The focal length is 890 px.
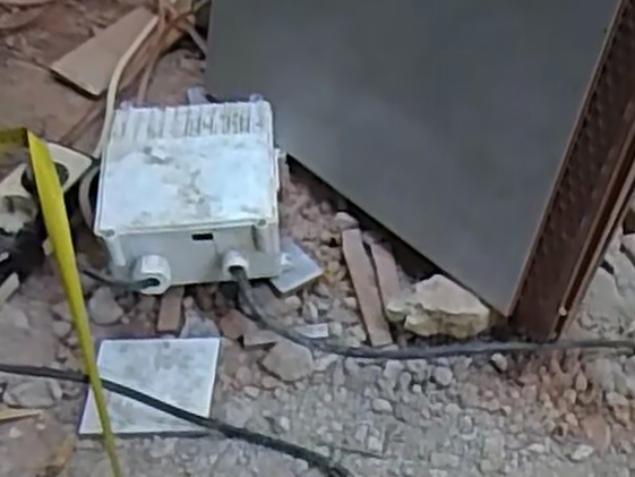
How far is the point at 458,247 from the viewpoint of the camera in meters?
0.736

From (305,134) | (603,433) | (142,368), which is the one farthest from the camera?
(305,134)

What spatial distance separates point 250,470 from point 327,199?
259mm

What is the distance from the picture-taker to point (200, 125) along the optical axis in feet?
2.498

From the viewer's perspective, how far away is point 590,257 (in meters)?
0.609

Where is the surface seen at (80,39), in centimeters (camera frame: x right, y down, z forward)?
(-24.4, -20.6, 99.9)

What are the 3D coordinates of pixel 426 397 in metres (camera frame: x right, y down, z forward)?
(0.081, 0.119, 0.661)

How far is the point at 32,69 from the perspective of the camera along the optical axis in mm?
966

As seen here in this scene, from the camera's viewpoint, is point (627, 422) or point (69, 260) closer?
point (627, 422)

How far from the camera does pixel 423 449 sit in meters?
0.634

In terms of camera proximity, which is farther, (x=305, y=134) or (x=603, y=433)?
(x=305, y=134)

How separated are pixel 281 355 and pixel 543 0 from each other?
323mm

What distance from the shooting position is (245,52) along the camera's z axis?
902 mm

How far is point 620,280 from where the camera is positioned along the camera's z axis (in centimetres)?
71.5

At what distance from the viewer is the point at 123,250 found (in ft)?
2.267

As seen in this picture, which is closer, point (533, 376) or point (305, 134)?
point (533, 376)

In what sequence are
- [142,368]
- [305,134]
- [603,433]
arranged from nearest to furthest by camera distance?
1. [603,433]
2. [142,368]
3. [305,134]

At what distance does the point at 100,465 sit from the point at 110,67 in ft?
1.444

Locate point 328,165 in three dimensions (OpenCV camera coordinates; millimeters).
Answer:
(12, -66, 837)

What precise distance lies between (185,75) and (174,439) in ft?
1.387

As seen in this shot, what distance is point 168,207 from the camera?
0.692 m

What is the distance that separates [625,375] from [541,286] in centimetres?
10.0

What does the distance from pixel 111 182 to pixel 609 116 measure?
38.1 centimetres
